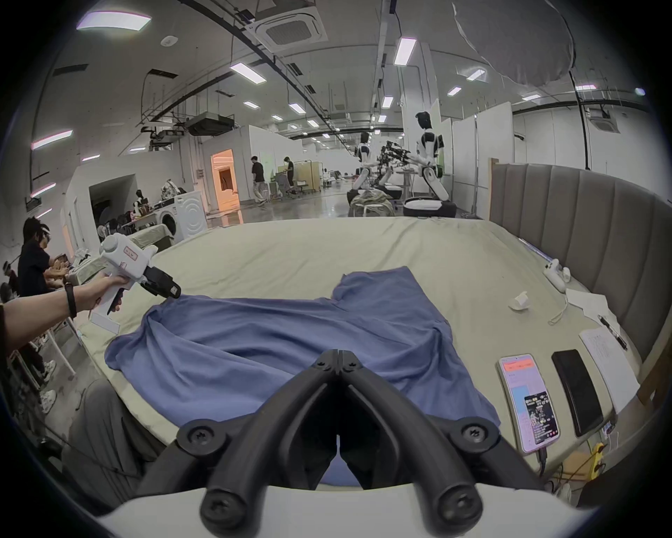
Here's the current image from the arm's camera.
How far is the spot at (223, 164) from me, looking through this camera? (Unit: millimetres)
Around 6345mm.
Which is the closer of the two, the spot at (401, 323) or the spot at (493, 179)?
The spot at (401, 323).
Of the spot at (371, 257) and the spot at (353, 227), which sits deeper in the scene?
The spot at (353, 227).
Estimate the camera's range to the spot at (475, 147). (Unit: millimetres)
Around 2307mm.
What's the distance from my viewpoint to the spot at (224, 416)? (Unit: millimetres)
Around 166mm.
